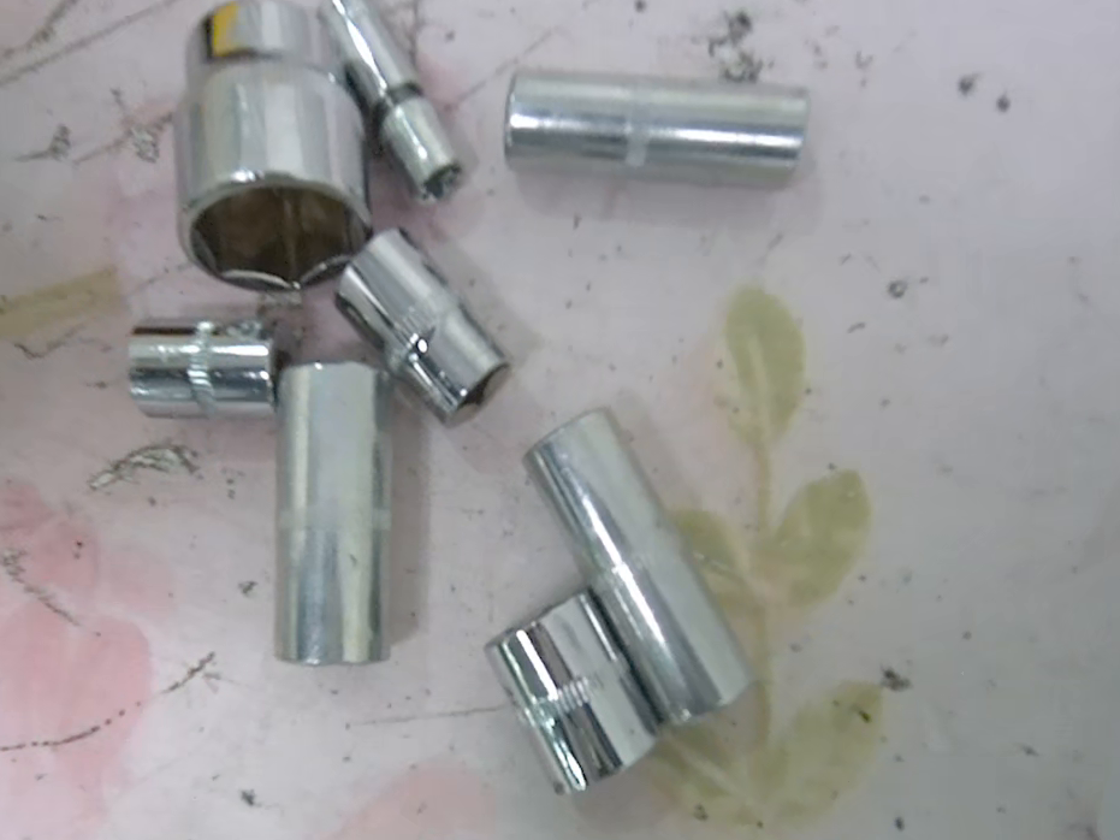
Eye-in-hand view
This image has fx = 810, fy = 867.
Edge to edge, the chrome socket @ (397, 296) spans 1.6 cm.
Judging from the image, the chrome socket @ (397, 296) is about 3.0 cm long.
